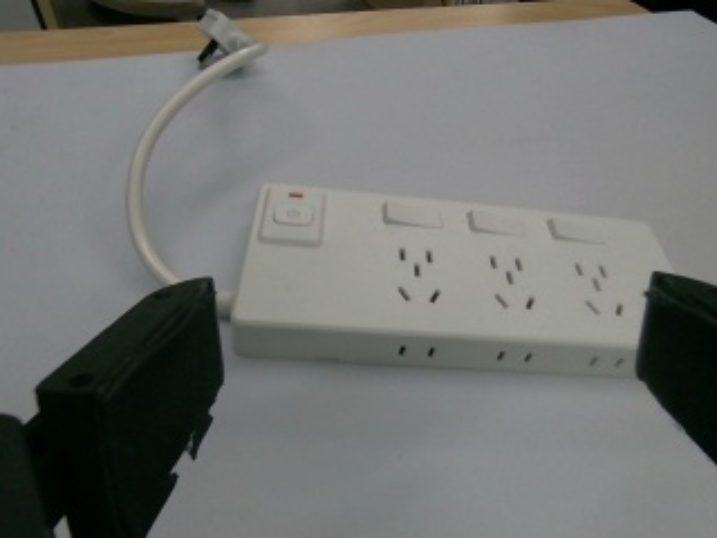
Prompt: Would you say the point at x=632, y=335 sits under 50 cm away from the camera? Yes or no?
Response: yes

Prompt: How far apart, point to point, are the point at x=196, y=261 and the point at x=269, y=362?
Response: 68 mm

